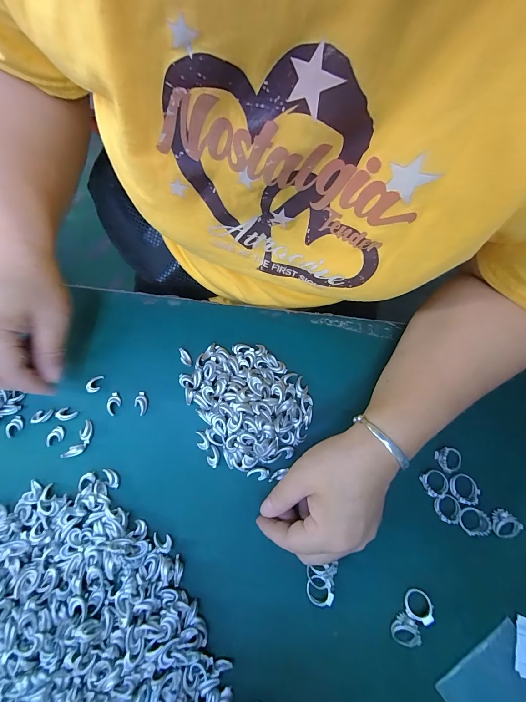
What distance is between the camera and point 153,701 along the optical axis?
22.1 cm

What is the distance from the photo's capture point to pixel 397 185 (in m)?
0.143

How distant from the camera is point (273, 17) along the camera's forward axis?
11.2cm

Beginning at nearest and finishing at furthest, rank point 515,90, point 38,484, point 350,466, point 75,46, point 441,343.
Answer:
point 515,90 < point 75,46 < point 350,466 < point 441,343 < point 38,484

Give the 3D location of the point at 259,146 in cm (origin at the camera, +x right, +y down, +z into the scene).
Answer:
(-0.2, -10.8, 15.3)

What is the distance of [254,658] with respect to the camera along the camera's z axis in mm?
241

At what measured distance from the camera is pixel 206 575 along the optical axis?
0.839ft

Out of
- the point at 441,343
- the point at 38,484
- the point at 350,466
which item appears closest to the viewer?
the point at 350,466

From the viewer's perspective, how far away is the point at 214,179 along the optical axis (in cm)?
17.9

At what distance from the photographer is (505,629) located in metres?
0.233

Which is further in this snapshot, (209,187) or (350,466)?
(350,466)

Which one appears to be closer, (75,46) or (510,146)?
(510,146)

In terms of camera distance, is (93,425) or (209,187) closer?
(209,187)

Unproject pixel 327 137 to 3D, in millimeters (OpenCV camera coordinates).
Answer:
(31, -104, 140)

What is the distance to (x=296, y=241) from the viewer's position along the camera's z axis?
0.651ft

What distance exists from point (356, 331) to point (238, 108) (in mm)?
211

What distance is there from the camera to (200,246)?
0.716 ft

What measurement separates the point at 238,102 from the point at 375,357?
8.99 inches

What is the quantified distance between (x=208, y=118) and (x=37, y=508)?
33.4cm

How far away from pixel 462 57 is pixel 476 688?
0.397 metres

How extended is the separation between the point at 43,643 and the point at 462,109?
431 millimetres

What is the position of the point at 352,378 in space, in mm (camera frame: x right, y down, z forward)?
(88, 27, 284)

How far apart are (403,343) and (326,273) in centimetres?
10.9
